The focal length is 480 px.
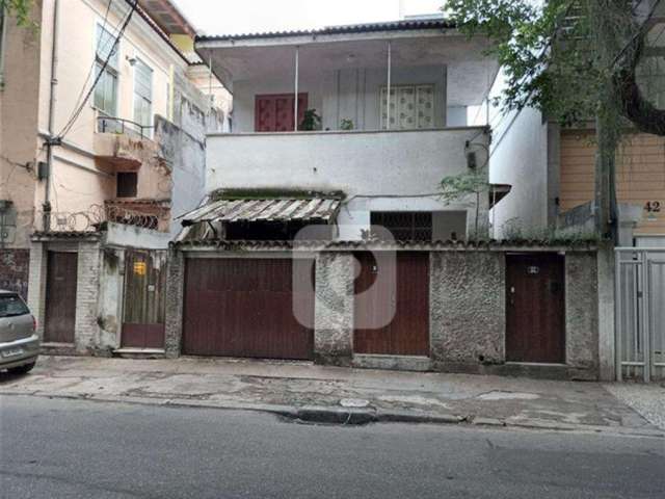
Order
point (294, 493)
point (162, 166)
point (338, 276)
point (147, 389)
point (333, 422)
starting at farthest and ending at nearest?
point (162, 166) → point (338, 276) → point (147, 389) → point (333, 422) → point (294, 493)

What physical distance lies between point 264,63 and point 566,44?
7.73m

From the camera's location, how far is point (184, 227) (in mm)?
10711

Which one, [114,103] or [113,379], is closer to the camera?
[113,379]

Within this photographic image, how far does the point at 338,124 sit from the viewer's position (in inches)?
543

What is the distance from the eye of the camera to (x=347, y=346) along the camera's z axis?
937 centimetres

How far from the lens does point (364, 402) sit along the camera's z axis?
701 centimetres

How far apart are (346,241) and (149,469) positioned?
5.83 metres

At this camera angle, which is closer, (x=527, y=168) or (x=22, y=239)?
(x=22, y=239)

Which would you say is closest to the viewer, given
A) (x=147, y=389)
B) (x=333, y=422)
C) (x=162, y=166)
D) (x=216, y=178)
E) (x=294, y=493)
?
(x=294, y=493)

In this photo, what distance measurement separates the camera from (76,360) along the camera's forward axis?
32.7ft

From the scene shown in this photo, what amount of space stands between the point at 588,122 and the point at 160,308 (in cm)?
1049

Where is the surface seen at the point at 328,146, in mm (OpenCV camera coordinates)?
(-91, -2600, 12094)

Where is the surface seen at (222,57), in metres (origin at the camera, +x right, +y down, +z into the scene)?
(-2.98, -5.21, 13.06)

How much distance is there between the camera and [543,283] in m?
8.88

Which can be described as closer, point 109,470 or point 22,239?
point 109,470

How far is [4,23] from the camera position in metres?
11.7

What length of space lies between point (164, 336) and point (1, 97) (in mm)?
7201

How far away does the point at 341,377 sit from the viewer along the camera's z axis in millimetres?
8602

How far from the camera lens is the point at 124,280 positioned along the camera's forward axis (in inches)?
424

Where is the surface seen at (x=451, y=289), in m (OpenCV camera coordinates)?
(2.24, 0.75, 9.05)

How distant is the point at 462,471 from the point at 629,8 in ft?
22.8

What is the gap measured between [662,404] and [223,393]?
656cm
